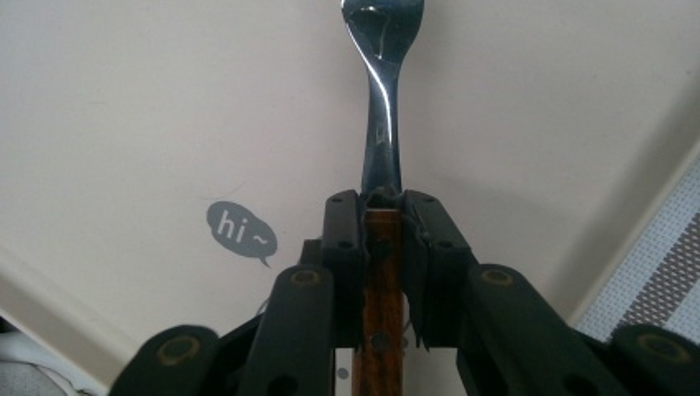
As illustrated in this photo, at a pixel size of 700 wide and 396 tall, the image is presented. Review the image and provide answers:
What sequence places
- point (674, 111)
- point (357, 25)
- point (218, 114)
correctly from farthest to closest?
point (218, 114) → point (674, 111) → point (357, 25)

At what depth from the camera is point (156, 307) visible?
0.156 metres

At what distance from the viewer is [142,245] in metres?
0.155

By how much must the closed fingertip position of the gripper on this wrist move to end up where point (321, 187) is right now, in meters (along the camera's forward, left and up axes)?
(0.025, 0.020, 0.011)

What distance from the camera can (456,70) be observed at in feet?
0.411

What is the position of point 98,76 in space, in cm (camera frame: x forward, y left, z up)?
(15.3, 10.8, 5.2)

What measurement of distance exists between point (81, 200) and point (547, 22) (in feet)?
0.652

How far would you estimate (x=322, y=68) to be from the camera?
13.4 centimetres

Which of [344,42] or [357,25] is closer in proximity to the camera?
[357,25]

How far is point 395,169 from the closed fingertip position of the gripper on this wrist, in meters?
0.021

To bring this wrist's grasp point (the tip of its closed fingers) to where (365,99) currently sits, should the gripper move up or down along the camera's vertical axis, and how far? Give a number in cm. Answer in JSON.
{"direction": "up", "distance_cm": 4.3}

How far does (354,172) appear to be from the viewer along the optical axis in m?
0.135

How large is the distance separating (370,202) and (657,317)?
107 millimetres

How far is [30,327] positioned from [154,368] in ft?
0.514

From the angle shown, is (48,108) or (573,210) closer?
(573,210)

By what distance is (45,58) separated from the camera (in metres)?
0.158

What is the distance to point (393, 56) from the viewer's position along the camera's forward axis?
90 mm

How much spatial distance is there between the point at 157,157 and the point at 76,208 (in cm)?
4.8

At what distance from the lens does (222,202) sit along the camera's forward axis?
14.6 cm

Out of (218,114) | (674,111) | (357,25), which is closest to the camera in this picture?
(357,25)

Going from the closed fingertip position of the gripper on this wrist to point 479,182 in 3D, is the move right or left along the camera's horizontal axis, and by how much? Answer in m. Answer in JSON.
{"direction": "right", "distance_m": 0.037}

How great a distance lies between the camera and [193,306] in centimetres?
15.2

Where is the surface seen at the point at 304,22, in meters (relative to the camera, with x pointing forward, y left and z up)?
(0.134, 0.017, 0.066)

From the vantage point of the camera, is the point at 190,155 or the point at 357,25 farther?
the point at 190,155

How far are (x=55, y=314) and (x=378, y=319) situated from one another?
0.528ft

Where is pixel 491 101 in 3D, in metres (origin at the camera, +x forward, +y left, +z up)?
(0.124, -0.049, 0.033)

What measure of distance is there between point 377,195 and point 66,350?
0.512ft
